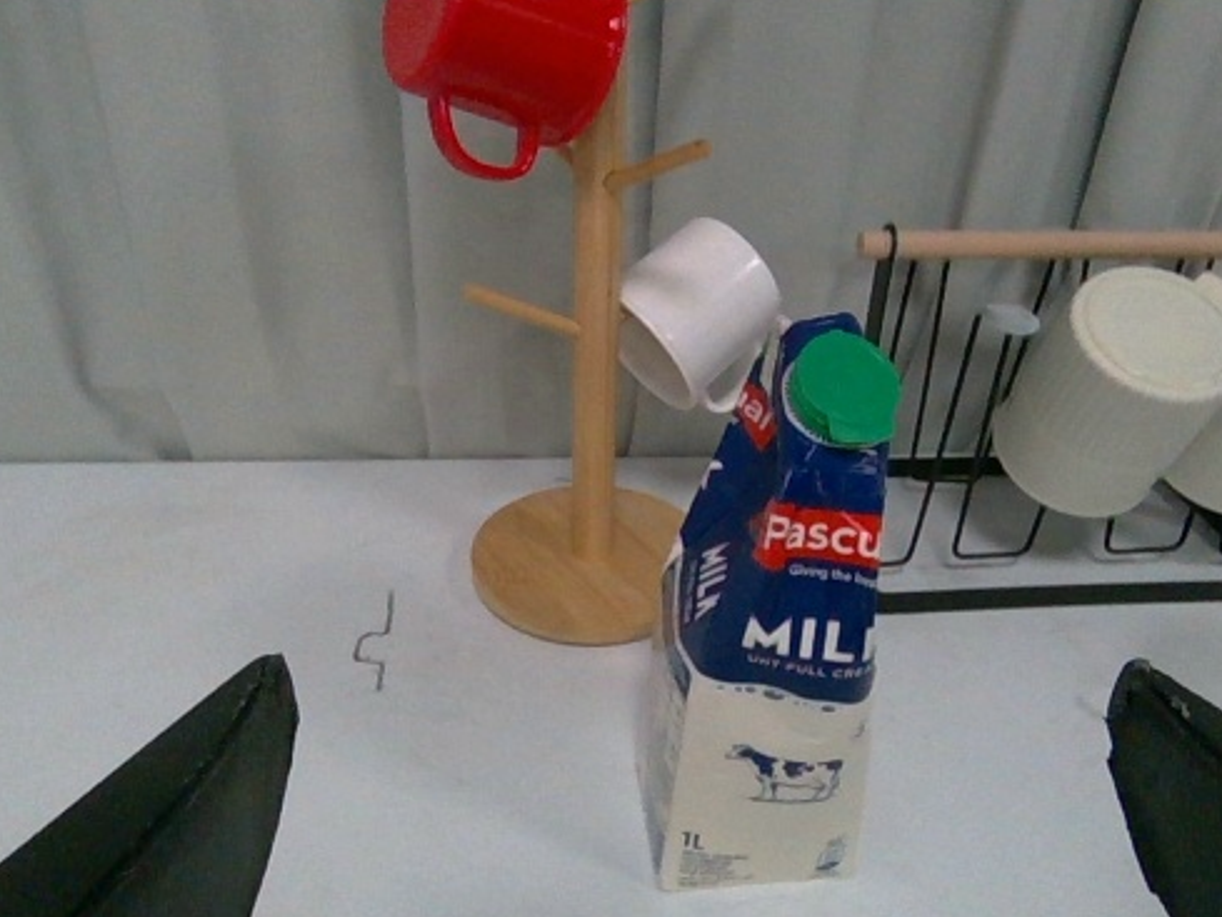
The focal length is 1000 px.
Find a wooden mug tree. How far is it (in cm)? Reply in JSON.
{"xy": [568, 560], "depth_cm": 52.1}
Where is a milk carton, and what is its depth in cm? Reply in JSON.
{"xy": [755, 723], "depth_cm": 31.2}
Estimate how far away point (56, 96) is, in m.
0.48
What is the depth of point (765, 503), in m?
0.30
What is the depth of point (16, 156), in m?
0.49
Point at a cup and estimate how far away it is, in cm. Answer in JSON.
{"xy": [501, 18], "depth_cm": 34.1}
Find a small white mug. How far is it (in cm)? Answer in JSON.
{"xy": [1133, 368], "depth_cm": 41.4}
